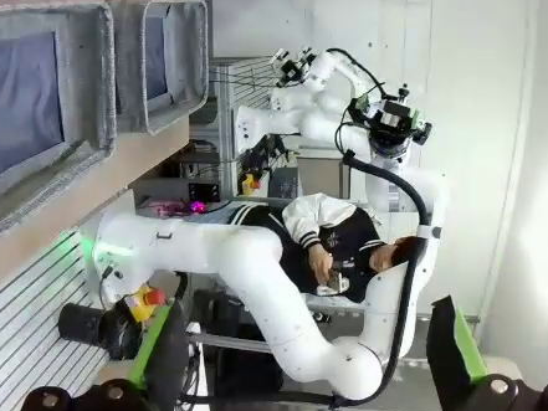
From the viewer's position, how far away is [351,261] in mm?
1946

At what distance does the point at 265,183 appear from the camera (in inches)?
97.03

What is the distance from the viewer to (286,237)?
1891mm

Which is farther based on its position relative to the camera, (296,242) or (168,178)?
(168,178)

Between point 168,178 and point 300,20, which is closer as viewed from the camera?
point 168,178

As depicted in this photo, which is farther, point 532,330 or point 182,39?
point 532,330

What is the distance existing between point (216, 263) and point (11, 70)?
1.764 feet

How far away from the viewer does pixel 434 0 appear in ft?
9.49

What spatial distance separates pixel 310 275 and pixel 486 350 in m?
2.67

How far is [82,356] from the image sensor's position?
0.90m

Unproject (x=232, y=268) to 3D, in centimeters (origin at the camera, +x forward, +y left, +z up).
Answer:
(84.9, 7.8, -12.0)

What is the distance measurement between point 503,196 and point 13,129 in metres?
3.55

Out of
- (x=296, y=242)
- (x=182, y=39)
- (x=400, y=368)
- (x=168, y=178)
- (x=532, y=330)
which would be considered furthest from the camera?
(x=400, y=368)

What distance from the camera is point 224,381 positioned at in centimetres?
291.9

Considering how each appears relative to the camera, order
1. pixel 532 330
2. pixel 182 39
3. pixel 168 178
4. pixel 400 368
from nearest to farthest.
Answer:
pixel 182 39, pixel 168 178, pixel 532 330, pixel 400 368

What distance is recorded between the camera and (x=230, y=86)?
6.178 ft

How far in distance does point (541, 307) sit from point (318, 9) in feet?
8.64

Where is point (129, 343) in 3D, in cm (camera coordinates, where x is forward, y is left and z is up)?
(108.9, 37.2, -35.7)

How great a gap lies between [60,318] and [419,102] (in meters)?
2.98

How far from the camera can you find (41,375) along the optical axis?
29.92 inches

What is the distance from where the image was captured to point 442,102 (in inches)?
124.05

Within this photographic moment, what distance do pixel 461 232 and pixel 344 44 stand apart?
178.8cm

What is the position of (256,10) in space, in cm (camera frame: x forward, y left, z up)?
(319.5, 13.5, 147.3)
